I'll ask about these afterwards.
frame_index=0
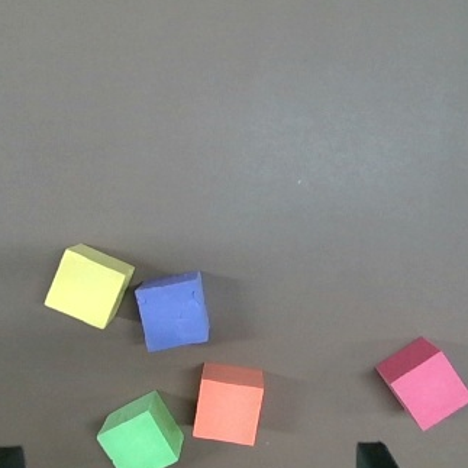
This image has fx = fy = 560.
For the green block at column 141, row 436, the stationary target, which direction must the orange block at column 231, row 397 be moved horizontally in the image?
left
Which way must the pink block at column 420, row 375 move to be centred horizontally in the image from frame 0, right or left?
left
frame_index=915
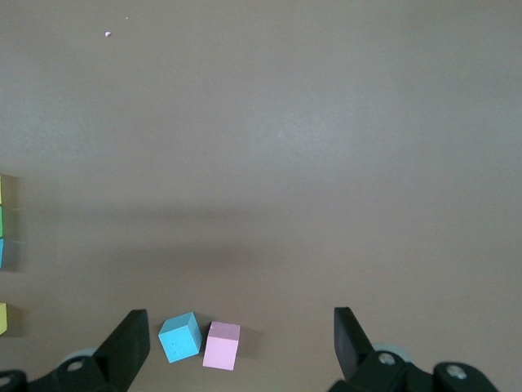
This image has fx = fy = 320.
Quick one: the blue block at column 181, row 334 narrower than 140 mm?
Yes.
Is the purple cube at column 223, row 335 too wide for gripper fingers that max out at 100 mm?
No.
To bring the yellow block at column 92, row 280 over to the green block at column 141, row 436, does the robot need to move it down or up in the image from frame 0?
down
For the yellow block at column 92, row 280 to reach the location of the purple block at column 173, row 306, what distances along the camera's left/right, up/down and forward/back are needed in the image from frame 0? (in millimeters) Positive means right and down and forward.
77, 25, 3
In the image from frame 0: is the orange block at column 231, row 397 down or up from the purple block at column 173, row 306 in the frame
down
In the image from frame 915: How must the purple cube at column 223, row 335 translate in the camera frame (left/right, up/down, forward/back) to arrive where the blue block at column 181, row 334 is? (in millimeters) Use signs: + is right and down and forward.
-79, -8, -16
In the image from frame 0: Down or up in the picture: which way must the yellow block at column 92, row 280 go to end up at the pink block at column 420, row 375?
down
